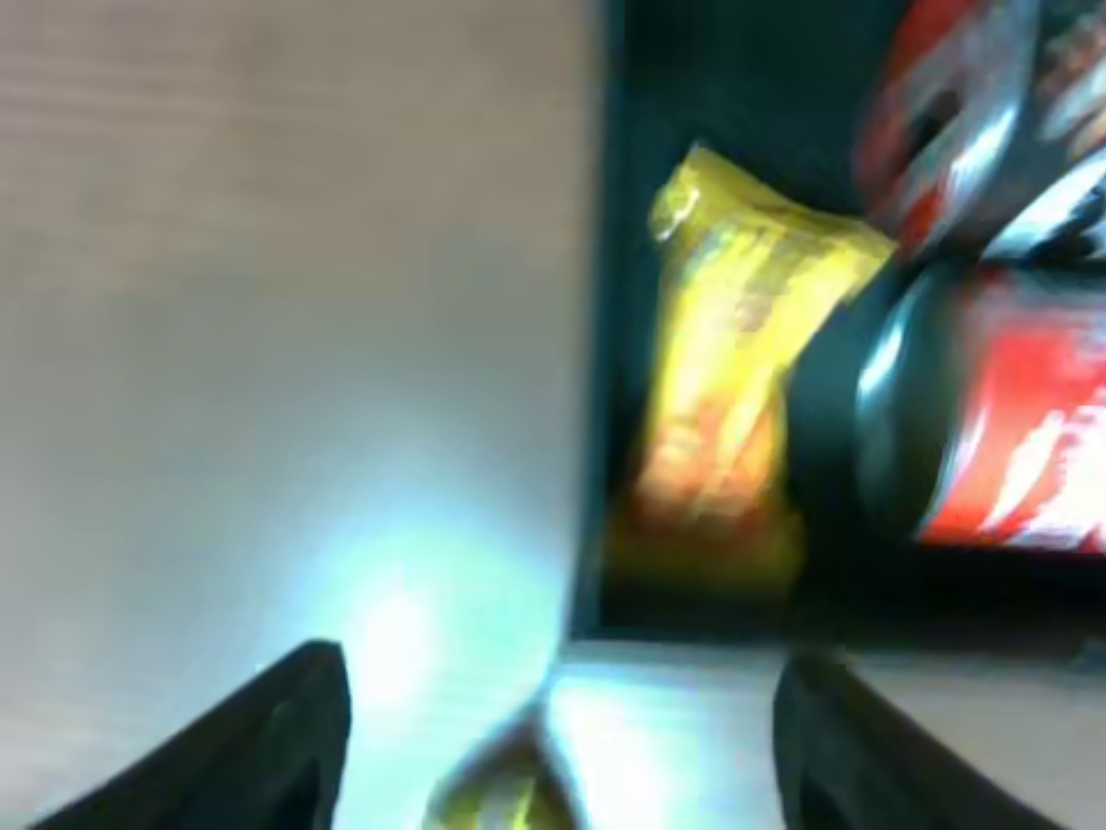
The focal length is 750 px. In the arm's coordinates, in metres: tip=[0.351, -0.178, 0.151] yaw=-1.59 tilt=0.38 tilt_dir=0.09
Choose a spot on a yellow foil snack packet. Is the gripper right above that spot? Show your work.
Yellow foil snack packet: pixel (768, 261)
Going straight down, the gripper lands at: (574, 480)
Offset right in the image ≈ 0.057 m
Offset up in the image ≈ 0.070 m
Image right, in the arm's axes = (cos(yaw), sin(yaw)) = (cos(-1.59), sin(-1.59)) = (-0.019, -1.000)
Image up, in the arm's axes = (-sin(yaw), cos(yaw)) = (1.000, -0.019)
Move = offset right · image right + offset up · image up = 0.057 · (-0.019, -1.000) + 0.070 · (1.000, -0.019) = (0.069, -0.058) m
Goal = tip + move = (0.351, -0.178) + (0.069, -0.058) = (0.420, -0.236) m
Distance to move = √(0.069² + (-0.058)²) = 0.090 m
Lined up (within 0.02 m)? 0.090 ≥ 0.02, so no
